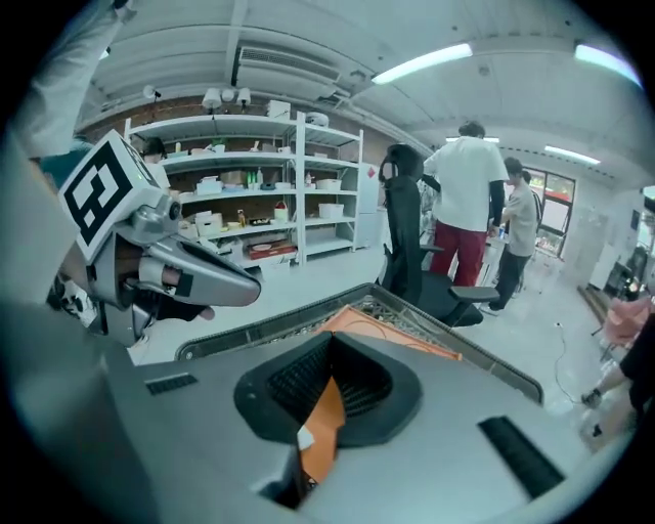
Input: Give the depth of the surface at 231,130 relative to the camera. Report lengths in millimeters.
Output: approximately 1432 mm
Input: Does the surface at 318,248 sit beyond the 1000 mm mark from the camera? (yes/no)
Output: yes
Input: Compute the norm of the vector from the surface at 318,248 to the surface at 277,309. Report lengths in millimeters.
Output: approximately 1222 mm
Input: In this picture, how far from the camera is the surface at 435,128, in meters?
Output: approximately 2.460 m
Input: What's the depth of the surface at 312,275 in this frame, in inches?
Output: approximately 78.3 in
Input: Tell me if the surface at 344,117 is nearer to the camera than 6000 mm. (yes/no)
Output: yes
